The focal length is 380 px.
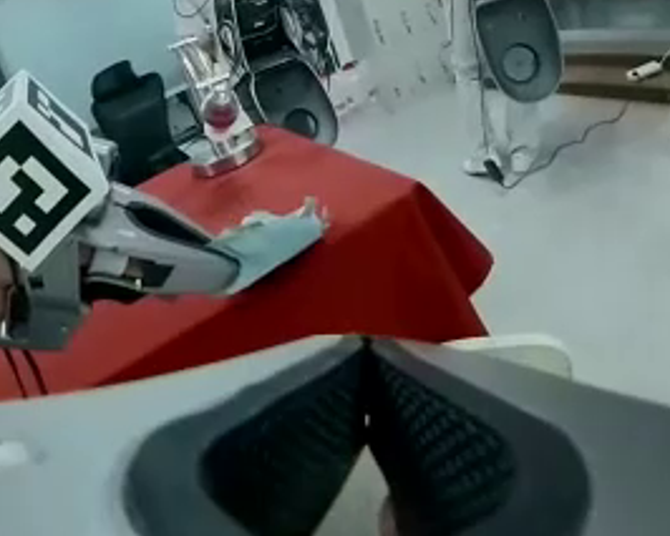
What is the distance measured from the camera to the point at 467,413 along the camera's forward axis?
8.0 centimetres

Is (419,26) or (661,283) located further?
(419,26)

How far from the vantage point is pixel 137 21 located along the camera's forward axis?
7.641ft

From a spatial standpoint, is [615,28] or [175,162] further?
[615,28]

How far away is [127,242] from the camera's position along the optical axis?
22.6 cm

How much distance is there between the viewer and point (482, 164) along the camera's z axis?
1.751 meters

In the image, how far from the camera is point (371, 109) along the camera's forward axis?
9.799 ft

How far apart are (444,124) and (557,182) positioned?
105.7cm

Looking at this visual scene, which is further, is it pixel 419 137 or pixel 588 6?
pixel 588 6

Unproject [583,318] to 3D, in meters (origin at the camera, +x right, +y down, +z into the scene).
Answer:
(0.731, 0.186, 1.050)

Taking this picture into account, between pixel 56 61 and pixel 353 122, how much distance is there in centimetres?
237.1

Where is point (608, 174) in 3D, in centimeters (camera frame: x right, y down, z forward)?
(119.6, -34.6, 141.1)

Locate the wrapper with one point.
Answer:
(273, 235)

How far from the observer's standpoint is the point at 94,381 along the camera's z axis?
0.345 meters

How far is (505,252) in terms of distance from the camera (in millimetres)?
1370

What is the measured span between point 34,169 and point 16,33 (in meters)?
3.232

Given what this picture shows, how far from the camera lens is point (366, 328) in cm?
44.7

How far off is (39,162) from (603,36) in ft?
10.732
